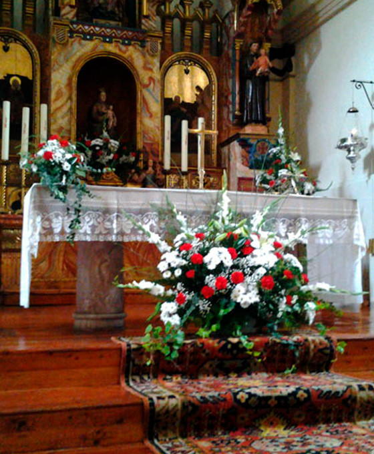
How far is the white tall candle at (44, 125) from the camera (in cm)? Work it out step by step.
Opposite edges: (43, 103), (43, 142)
True size ≈ 36.6 cm
Apparent size = 142 - 103 = 39 px
Focal length ≈ 630 px
Depth = focal length × true size / apparent size = 630 × 36.6 / 39 = 591.2 cm
